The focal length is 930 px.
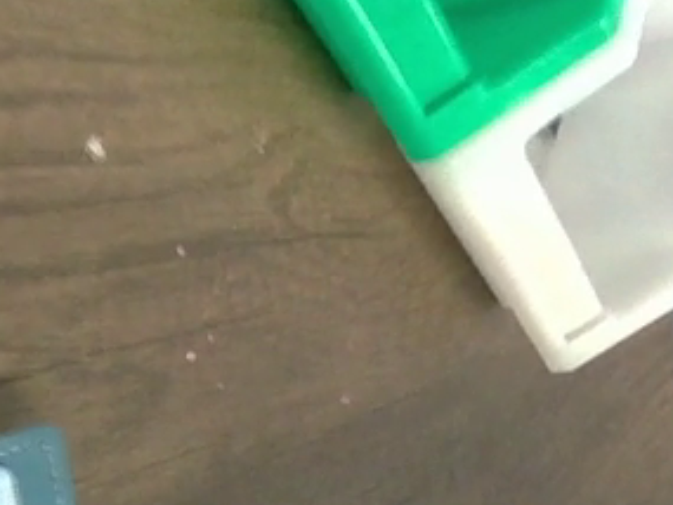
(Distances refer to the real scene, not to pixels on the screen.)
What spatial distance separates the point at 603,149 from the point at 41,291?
28.5 centimetres

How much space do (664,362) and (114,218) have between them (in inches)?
16.83

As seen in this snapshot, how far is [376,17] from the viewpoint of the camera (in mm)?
259

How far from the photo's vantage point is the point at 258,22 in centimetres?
27.6

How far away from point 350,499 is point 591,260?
148 mm

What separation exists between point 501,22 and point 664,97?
0.492ft

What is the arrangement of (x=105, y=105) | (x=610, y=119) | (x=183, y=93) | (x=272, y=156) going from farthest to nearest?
(x=610, y=119), (x=272, y=156), (x=183, y=93), (x=105, y=105)

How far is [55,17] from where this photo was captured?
0.708 feet

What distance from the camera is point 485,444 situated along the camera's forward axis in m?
0.370

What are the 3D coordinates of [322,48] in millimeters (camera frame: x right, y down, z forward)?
(-5, -64, 301)

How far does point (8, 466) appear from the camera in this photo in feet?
0.576

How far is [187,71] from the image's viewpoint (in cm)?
25.0

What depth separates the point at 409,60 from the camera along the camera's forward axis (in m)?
0.270

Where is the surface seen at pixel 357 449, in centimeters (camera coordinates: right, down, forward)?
(0.7, 6.4, 29.9)

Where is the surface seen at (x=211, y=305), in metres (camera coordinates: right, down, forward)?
(-0.034, 0.014, 0.248)

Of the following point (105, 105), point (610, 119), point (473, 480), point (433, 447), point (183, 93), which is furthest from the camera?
point (610, 119)

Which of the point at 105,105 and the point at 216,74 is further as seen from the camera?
the point at 216,74

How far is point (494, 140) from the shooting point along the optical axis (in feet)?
0.943

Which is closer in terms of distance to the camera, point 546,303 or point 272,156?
point 272,156

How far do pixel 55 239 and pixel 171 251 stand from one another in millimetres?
37

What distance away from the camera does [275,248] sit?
0.895ft

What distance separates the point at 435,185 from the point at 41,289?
14.1 centimetres

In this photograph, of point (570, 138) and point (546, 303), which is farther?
point (570, 138)
